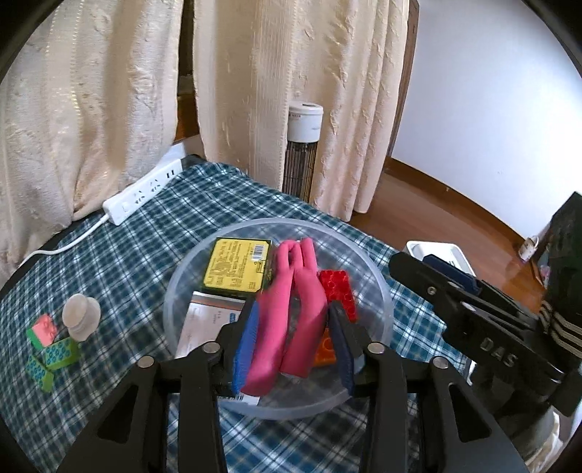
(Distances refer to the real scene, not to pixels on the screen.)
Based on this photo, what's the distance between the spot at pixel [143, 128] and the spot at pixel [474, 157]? Roughly 261cm.
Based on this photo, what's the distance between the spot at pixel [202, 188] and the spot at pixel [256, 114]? Roughly 22cm.
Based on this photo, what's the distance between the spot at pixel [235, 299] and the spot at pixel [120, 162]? Roughly 31cm.
